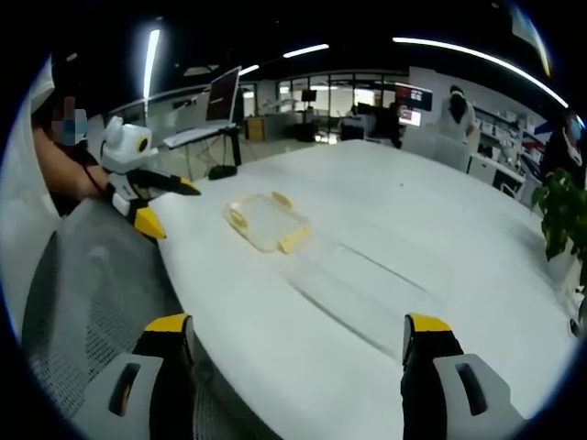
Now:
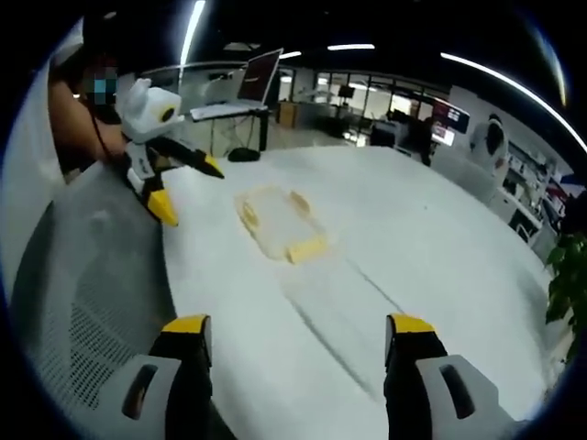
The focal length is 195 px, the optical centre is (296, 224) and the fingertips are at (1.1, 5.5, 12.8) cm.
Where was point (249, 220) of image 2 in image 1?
[238, 224]
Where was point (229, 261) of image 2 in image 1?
[226, 262]
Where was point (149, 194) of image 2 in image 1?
[135, 213]
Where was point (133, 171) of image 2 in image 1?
[118, 196]
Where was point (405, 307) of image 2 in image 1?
[403, 273]
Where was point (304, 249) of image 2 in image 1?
[293, 239]
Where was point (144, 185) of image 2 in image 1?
[130, 206]
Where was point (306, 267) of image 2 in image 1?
[299, 253]
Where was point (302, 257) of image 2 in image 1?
[292, 246]
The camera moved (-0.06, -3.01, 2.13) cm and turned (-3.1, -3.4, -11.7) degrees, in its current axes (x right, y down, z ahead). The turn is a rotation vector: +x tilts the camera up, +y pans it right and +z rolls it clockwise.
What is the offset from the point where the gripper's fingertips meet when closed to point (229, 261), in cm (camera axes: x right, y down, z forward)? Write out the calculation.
Same point in image 1: (226, 262)
Lens distortion: small
Corrected for the turn = (226, 262) rotated by (3.1, 3.4, 11.7) degrees = (234, 237)
Shift in y = 237 − 261 = -24 px
Pixels from centre = 237 − 224 = 13 px
Depth = (focal length × move down − pixels from centre × move ahead) / shift = (195 × (-3.01) − 13 × 2.13) / (-24) = (-586.95 − 27.69) / (-24) = -614.64 / (-24) = 25.6 cm
Right of the camera ≈ -9.3 cm
Down from the camera ≈ 5.1 cm
From the fingertips = (right, down, depth) − fingertips = (-9.3, 5.1, 25.6) − (1.1, 5.5, 12.8) = (-10.4, -0.4, 12.8) cm
Between the fingers? no
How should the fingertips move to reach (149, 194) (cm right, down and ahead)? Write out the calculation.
Same point in image 1: (135, 213)
Lens distortion: too large to triangulate
Estimated depth ≈ 18.2 cm
Right of the camera ≈ -17.7 cm
Down from the camera ≈ -3.6 cm
From the fingertips = (right, down, depth) − fingertips = (-17.7, -3.6, 18.2) − (1.1, 5.5, 12.8) = (-18.8, -9.1, 5.4) cm
Between the fingers? no
